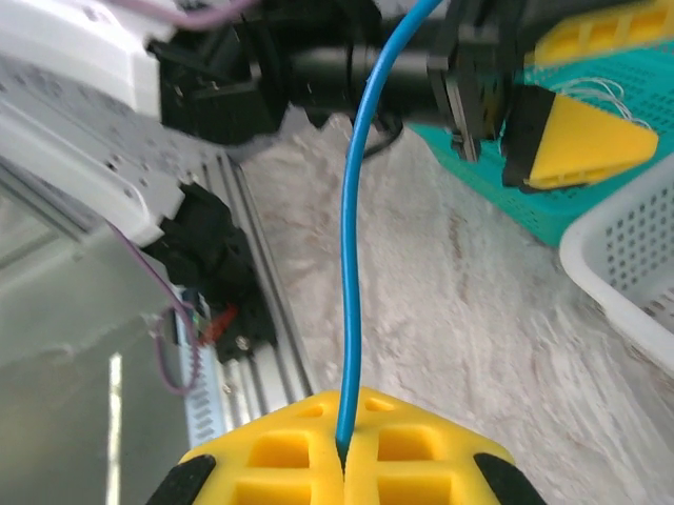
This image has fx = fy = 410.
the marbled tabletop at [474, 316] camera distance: 39 cm
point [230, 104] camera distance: 24 cm
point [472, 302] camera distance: 40 cm
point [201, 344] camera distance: 48 cm
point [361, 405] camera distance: 8 cm
